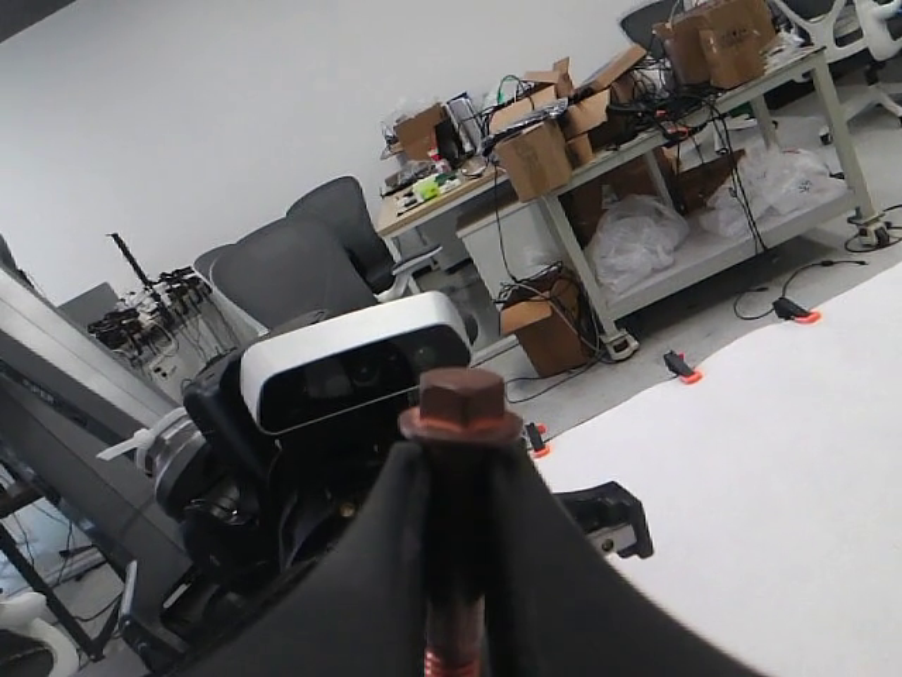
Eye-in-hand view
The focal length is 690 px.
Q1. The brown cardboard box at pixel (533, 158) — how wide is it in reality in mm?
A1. Around 195mm, I'd say.

